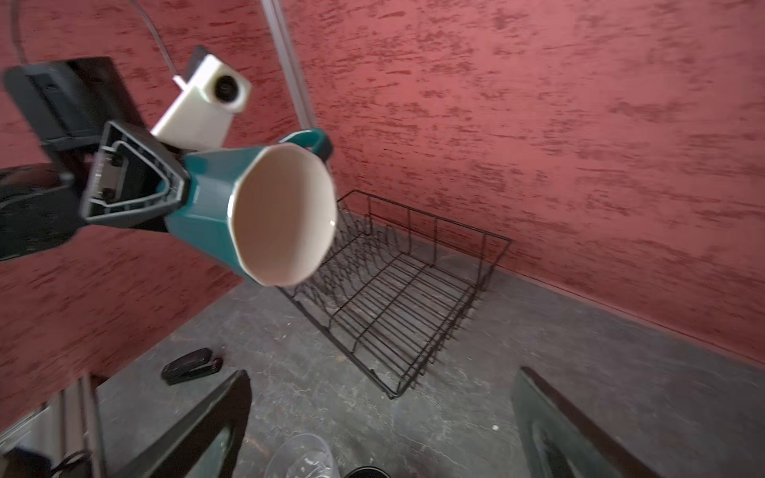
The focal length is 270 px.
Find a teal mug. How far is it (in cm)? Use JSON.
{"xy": [251, 191], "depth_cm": 14.2}
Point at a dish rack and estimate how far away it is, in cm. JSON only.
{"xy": [399, 279], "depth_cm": 63.3}
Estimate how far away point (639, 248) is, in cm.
42.2
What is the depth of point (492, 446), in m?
0.369
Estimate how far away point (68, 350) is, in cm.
56.6
